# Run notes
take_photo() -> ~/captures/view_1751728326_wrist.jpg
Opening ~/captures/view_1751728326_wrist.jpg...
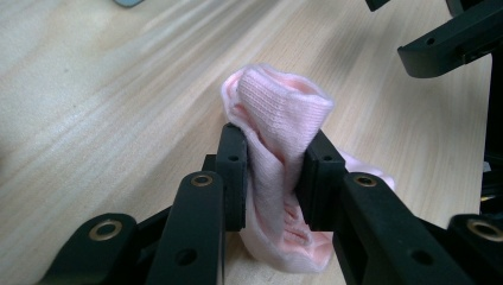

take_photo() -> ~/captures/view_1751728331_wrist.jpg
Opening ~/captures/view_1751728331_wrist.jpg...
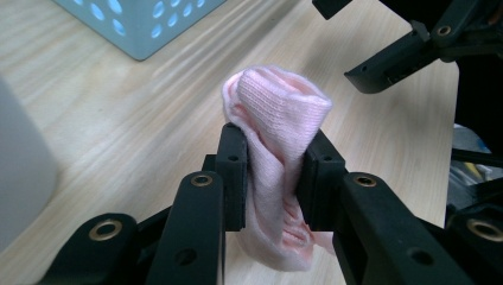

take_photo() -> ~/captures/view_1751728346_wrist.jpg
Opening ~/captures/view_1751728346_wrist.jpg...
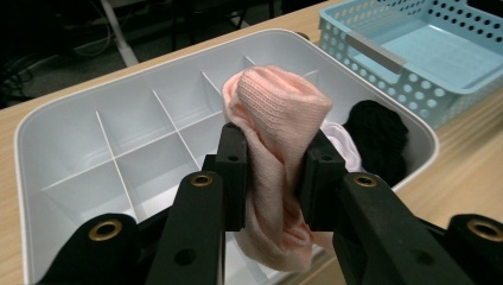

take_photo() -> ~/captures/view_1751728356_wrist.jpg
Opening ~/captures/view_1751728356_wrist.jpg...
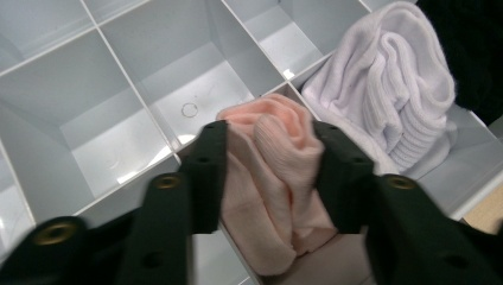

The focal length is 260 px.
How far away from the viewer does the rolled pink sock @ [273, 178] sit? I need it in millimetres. 86 mm
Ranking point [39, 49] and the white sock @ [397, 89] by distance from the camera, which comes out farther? Point [39, 49]
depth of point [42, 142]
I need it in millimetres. 142 mm
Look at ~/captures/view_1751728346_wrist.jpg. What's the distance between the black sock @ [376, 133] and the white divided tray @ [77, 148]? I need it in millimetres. 308 mm
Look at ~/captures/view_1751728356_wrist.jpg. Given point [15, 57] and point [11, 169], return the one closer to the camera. Point [11, 169]
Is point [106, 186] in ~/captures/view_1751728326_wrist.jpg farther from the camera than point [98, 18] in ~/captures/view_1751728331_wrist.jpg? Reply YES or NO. NO
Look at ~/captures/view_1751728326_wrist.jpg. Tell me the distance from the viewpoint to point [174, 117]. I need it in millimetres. 116 mm
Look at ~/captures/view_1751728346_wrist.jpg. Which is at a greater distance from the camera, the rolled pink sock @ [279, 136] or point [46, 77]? Point [46, 77]
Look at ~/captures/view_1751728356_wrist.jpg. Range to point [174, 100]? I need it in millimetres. 177 mm
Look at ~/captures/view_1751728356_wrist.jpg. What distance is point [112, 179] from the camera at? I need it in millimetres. 161 mm
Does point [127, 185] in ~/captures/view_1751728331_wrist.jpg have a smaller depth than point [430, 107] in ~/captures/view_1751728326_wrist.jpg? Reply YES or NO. YES
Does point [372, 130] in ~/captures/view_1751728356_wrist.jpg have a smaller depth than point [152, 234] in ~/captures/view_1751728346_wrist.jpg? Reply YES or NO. NO
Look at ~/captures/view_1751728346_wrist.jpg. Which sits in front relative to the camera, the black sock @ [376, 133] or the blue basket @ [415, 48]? The black sock
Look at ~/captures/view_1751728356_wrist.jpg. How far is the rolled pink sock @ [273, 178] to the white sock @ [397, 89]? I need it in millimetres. 67 mm
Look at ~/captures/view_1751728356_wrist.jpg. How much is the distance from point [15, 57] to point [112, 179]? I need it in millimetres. 110 mm
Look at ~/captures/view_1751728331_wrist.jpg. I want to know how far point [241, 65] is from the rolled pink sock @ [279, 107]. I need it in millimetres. 123 mm
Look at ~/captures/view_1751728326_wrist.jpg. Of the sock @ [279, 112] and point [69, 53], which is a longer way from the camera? Point [69, 53]
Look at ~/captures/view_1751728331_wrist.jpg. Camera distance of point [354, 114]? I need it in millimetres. 216 mm
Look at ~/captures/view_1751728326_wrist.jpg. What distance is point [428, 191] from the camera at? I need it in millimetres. 168 mm
